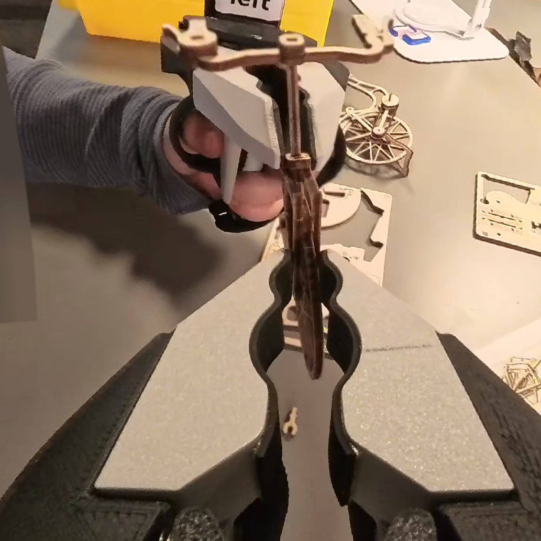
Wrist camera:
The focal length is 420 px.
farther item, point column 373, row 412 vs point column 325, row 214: point column 325, row 214
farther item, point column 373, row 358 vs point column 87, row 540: point column 373, row 358
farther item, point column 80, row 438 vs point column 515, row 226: point column 515, row 226
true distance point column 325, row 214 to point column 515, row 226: 16.5 cm
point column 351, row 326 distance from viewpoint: 9.6 cm
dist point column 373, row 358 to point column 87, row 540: 5.7 cm
